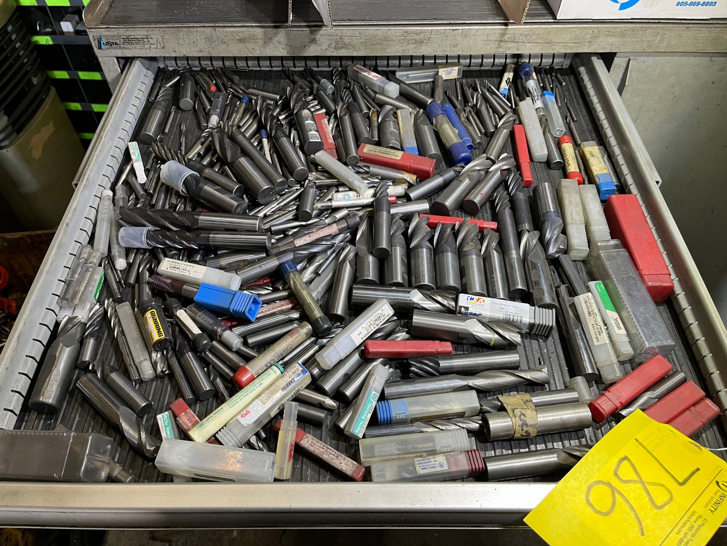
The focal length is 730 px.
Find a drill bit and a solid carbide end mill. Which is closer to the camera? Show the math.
Drill bit: at (466, 382), depth ≈ 67.7 cm
Solid carbide end mill: at (537, 272), depth ≈ 74.5 cm
Compare the depths: 67.7 < 74.5
Closer: drill bit
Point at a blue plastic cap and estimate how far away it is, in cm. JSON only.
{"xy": [228, 301], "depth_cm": 71.2}
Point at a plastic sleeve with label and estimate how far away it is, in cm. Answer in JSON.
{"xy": [215, 462], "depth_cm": 61.6}
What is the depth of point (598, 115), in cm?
90.6
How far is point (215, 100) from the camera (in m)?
0.931
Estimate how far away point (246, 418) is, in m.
0.643
